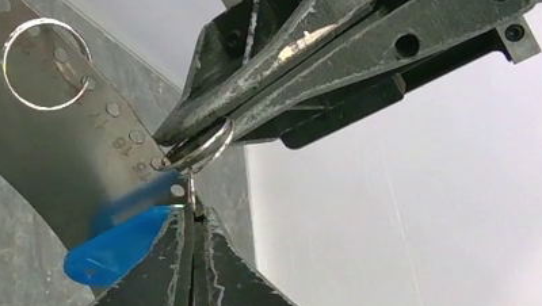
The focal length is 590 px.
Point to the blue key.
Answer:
(114, 249)

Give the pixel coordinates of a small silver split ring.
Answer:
(209, 149)

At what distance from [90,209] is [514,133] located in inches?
32.07

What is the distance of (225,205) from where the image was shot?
952 mm

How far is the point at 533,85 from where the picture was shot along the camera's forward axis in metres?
0.890

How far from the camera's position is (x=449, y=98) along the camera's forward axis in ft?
3.123

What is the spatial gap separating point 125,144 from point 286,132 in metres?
0.088

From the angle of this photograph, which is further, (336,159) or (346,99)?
(336,159)

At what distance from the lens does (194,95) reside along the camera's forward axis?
18.5cm

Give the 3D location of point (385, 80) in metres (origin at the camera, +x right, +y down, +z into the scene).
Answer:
(0.040, -0.026, 0.213)

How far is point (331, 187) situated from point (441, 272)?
9.07 inches

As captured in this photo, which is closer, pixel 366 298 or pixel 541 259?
pixel 541 259

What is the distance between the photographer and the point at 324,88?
17.9 centimetres

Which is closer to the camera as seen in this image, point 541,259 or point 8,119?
point 8,119

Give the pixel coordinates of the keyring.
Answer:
(4, 69)

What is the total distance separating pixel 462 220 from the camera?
2.808 ft

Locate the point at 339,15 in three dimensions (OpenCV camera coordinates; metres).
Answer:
(0.020, -0.041, 0.177)

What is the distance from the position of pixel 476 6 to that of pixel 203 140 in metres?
0.092

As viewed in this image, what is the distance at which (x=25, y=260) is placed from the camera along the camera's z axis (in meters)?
0.557

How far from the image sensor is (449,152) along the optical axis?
2.989 feet
